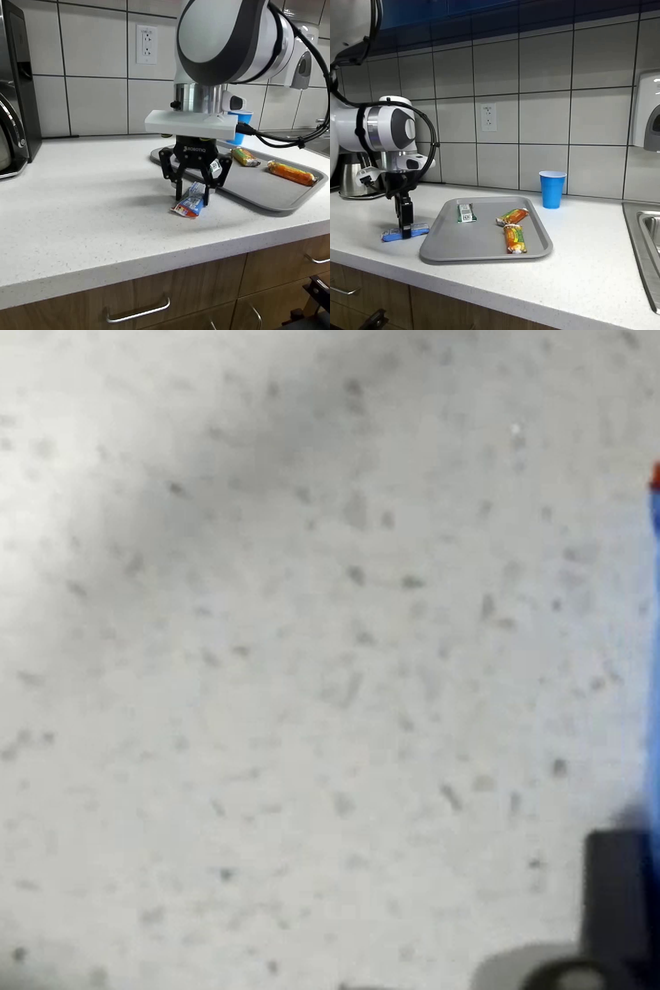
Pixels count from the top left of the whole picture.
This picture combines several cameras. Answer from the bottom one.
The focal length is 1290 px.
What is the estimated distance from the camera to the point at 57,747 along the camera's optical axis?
0.18 m

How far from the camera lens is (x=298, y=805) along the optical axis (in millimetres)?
174

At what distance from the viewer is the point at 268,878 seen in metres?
0.18

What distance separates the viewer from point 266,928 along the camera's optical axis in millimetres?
179

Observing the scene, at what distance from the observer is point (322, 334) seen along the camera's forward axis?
158 mm

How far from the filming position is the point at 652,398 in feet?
0.49

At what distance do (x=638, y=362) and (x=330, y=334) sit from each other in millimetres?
36

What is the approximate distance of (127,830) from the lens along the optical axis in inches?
7.10

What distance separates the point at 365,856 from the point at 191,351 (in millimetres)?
66

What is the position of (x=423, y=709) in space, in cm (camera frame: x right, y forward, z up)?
(1.2, 16.6, -0.6)

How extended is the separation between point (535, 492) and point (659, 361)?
21mm

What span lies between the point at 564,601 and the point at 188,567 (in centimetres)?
4.7

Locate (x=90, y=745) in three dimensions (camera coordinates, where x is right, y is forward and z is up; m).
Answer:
(-0.030, 0.178, -0.011)

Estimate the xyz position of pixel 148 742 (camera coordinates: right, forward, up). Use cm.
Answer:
(-2.3, 17.7, -1.1)

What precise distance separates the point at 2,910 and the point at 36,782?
0.066 ft

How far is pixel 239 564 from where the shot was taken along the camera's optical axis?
0.17m

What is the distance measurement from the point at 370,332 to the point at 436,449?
1.5cm

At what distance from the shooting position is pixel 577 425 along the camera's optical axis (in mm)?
153
